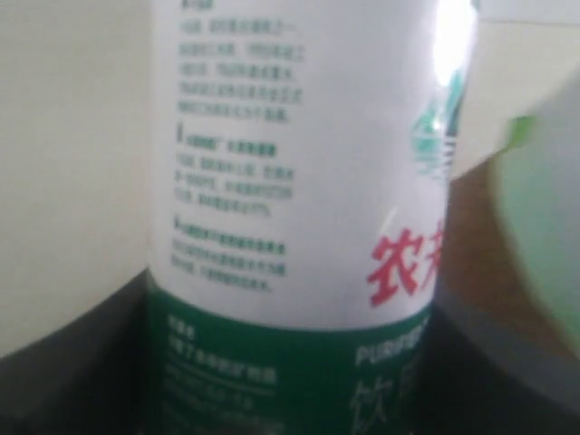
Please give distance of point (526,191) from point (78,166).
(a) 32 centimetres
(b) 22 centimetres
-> a
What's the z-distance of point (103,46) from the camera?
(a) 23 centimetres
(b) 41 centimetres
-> b
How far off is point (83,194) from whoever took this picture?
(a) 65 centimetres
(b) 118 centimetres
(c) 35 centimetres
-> c
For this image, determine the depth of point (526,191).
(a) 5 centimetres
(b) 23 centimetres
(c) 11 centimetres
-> b
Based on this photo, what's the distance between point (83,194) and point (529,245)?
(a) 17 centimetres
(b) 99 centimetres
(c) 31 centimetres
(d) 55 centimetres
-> c
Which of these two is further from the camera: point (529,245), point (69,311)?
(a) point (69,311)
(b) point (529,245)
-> a
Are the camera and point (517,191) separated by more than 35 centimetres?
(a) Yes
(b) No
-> b
